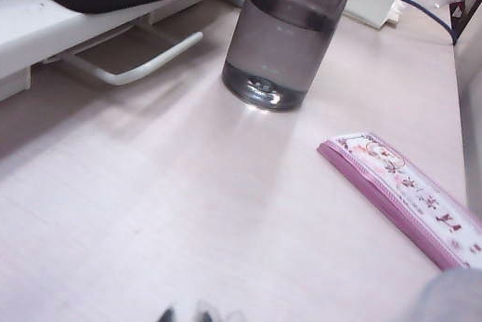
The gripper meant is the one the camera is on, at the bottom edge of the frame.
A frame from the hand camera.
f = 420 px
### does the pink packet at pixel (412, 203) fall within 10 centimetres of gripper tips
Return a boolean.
False

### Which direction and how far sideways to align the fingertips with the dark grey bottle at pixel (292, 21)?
Right 5.2 centimetres

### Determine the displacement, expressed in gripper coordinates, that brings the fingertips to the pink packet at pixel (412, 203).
Right 12.5 centimetres / down 7.7 centimetres / forward 15.2 centimetres

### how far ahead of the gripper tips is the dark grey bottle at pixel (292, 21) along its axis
Approx. 22.8 centimetres

